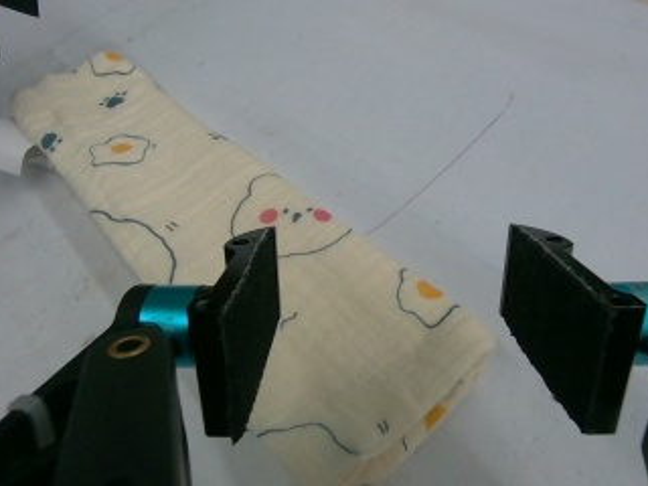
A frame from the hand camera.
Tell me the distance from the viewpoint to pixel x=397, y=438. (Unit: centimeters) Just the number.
12.5

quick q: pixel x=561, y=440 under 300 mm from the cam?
yes

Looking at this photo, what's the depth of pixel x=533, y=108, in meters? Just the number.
0.219

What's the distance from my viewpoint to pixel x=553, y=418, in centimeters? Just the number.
13.9

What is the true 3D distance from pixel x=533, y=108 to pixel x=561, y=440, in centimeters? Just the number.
15.9

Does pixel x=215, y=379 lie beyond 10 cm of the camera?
no

